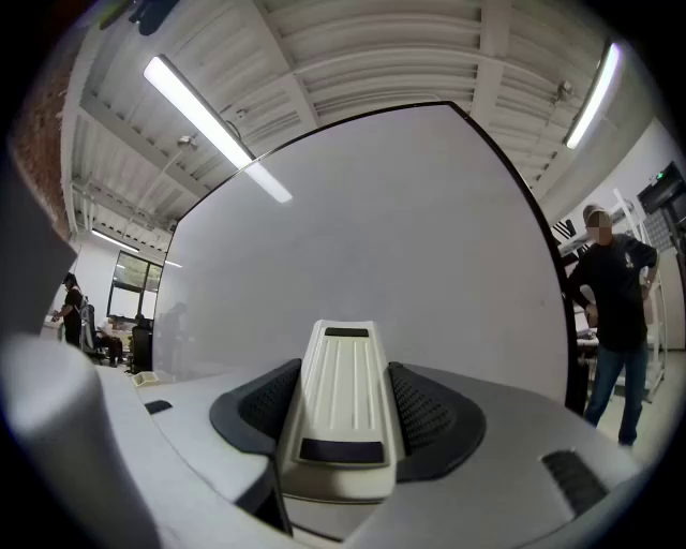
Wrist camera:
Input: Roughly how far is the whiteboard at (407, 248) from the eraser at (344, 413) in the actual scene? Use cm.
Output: About 16.0 cm.
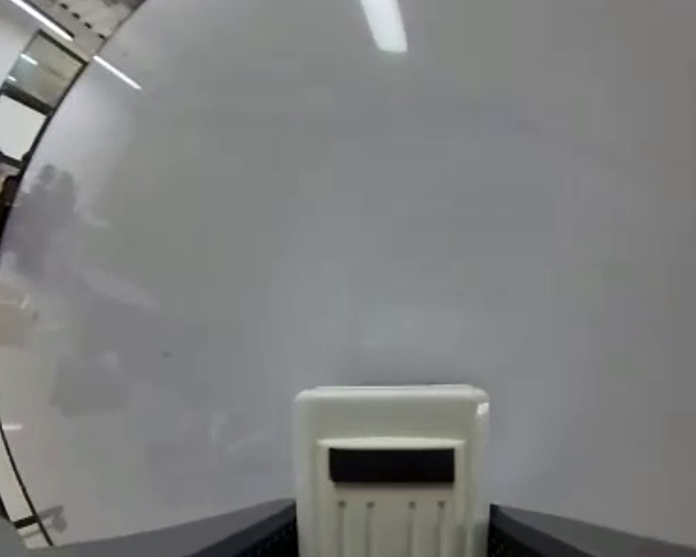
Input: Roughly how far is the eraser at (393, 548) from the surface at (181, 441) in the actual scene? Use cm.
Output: About 10.9 cm.
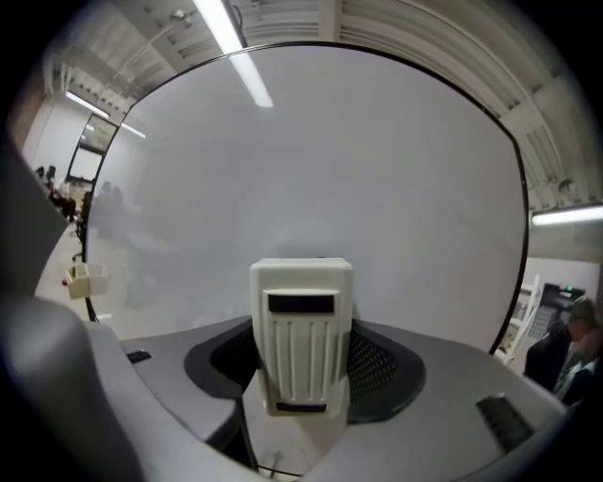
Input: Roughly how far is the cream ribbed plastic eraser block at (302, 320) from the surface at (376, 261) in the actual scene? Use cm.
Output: About 6.5 cm.
